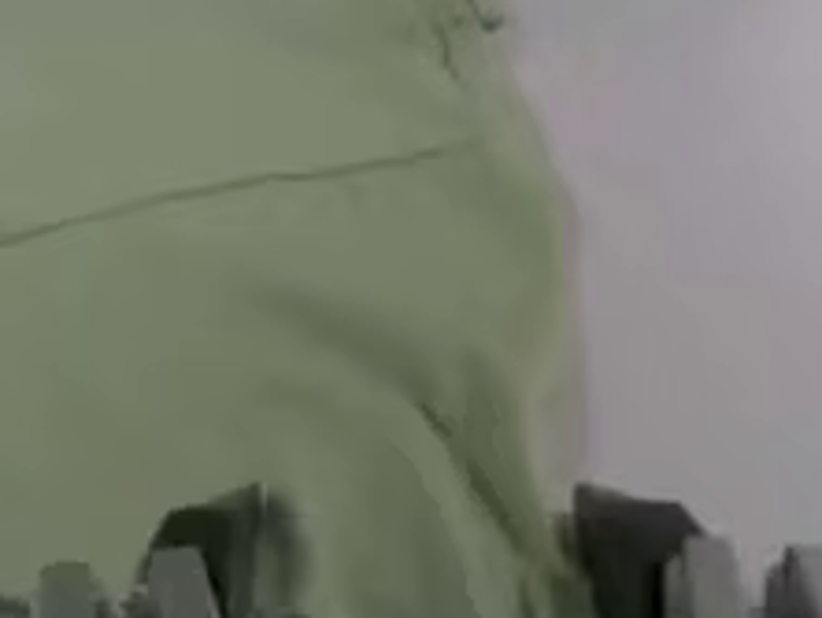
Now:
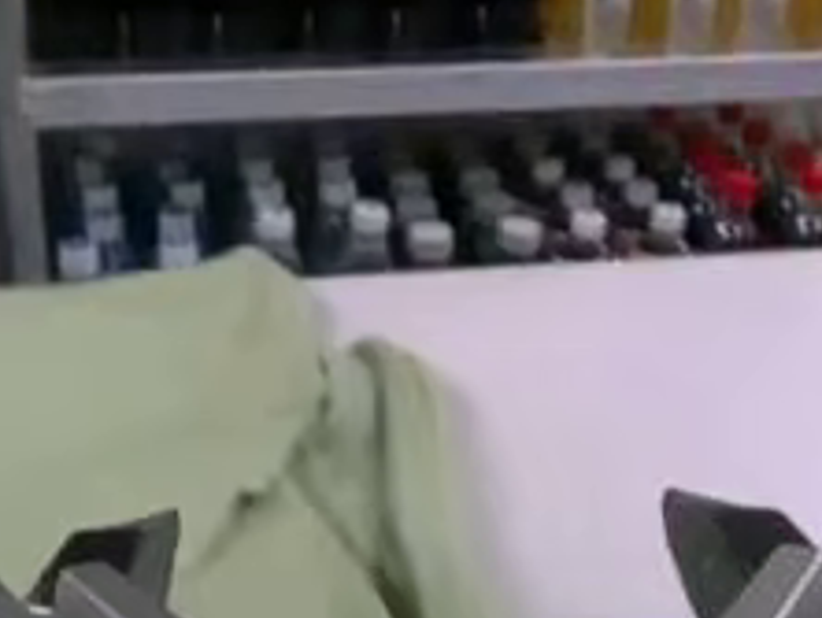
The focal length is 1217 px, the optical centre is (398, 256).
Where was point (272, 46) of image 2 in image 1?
out of view
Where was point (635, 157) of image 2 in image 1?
out of view
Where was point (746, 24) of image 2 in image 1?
out of view
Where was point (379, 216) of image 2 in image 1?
out of view
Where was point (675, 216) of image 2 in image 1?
out of view
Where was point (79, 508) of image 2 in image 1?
out of view
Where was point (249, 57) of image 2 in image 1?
out of view
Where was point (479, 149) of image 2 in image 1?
out of view
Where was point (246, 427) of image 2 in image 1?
out of view
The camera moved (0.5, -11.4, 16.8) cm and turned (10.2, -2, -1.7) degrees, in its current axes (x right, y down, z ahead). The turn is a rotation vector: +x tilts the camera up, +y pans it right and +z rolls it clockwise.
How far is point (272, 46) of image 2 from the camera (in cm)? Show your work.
Same point in image 1: out of view, so can't triangulate
Estimated depth ≈ 99.8 cm
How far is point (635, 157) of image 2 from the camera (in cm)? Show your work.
Same point in image 1: out of view, so can't triangulate
Estimated depth ≈ 124.2 cm
